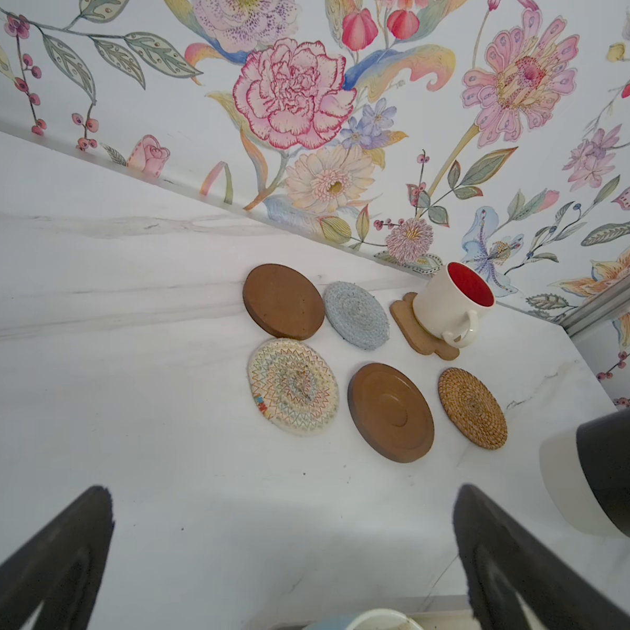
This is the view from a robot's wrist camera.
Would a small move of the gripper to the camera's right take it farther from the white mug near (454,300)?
No
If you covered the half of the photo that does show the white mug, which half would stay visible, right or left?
Left
